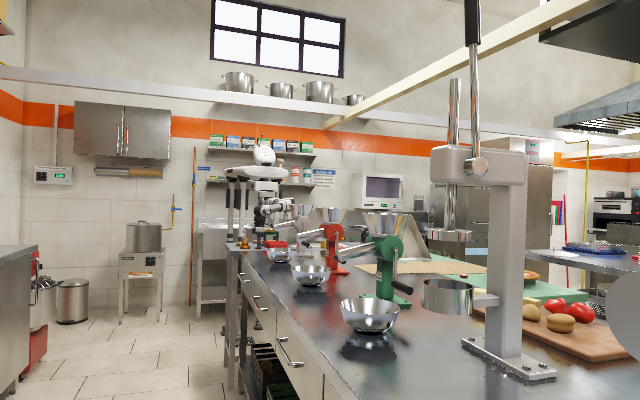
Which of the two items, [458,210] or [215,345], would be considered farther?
[458,210]

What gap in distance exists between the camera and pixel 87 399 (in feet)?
7.329

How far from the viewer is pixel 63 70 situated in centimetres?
377.5

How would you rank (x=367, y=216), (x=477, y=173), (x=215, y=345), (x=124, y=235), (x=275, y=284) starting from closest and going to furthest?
1. (x=477, y=173)
2. (x=367, y=216)
3. (x=275, y=284)
4. (x=215, y=345)
5. (x=124, y=235)

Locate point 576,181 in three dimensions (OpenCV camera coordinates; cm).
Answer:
(401.8, -29.0, 598.9)

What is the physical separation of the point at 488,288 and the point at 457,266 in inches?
49.42

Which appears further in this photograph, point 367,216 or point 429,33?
point 429,33

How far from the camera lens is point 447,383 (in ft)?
2.406

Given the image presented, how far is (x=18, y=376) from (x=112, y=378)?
50.7 cm

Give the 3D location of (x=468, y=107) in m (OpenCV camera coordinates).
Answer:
(2.065, -1.286, 5.315)

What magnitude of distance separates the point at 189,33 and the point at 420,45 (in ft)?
9.515

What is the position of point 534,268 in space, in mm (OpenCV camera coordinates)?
(2717, 868, 4844)

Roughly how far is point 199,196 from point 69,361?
1.955 metres

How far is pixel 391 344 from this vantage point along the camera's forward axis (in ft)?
3.022

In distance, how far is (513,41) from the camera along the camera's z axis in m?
1.920

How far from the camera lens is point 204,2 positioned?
4183mm

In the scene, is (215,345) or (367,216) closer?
(367,216)

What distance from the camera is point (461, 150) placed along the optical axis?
0.771 m

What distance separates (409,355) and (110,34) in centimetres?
434.3

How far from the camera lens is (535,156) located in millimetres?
4814

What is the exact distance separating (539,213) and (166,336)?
450.5 centimetres

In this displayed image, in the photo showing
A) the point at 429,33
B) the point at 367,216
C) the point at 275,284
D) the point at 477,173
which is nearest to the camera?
the point at 477,173

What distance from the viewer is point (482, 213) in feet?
14.777
